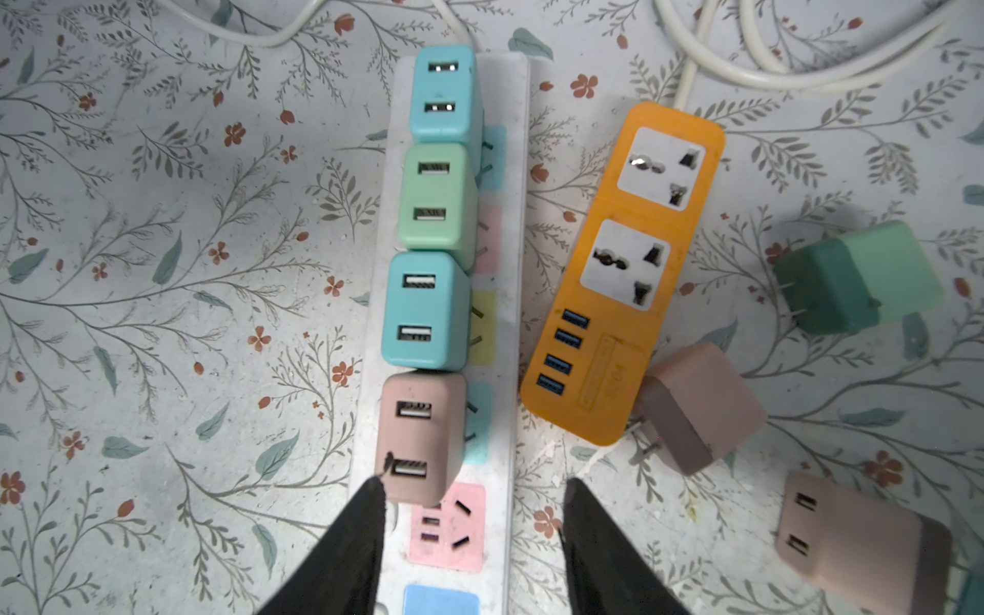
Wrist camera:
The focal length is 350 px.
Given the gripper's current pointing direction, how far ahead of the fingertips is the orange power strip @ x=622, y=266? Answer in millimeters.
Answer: 100 millimeters
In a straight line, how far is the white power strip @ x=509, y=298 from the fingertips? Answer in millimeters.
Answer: 94 millimeters
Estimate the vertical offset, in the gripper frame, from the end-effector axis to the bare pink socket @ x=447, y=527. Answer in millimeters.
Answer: 67 millimeters down
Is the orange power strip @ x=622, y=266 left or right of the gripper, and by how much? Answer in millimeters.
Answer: 72 millimeters right
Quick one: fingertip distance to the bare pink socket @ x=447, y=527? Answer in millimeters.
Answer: 77 millimeters
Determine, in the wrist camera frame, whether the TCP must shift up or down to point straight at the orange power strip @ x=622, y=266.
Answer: up
